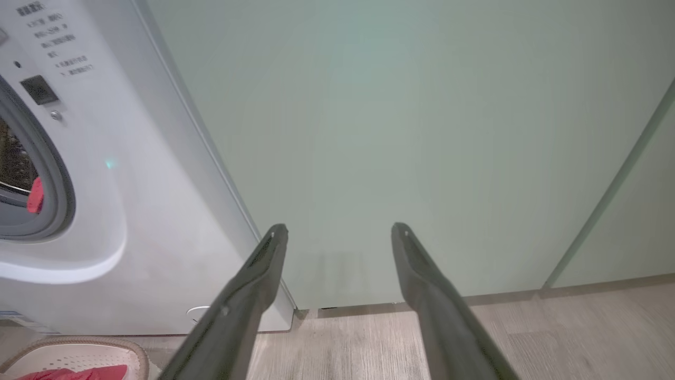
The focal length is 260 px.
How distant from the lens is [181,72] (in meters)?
0.207

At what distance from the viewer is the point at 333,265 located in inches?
15.18

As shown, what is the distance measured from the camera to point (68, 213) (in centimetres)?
32.4

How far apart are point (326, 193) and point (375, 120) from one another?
0.097 metres

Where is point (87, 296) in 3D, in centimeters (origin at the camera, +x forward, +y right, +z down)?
(42.2, -42.9, 14.2)

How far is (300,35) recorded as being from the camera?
0.192 m

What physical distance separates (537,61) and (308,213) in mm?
260

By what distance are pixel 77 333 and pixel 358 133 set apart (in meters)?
0.752

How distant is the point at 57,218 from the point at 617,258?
82.2 cm

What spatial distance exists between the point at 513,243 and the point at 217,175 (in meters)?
0.395

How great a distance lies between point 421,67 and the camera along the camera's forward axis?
209 mm

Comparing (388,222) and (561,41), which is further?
(388,222)

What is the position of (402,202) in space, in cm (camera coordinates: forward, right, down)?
(30.6, 7.6, -1.2)

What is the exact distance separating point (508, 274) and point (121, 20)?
21.52 inches

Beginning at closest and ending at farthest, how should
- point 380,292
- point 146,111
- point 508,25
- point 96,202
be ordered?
point 508,25 < point 146,111 < point 96,202 < point 380,292

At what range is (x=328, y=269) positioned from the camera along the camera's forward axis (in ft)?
1.283

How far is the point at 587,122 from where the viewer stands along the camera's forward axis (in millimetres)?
242

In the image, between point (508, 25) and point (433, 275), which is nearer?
point (433, 275)

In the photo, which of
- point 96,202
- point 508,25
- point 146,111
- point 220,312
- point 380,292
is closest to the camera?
point 220,312

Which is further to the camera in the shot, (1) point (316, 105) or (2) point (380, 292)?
(2) point (380, 292)

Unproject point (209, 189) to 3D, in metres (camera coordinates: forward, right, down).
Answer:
(0.281, -0.142, -0.025)

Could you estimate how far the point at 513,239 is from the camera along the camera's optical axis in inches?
13.94

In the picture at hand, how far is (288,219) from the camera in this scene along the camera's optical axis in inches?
12.58
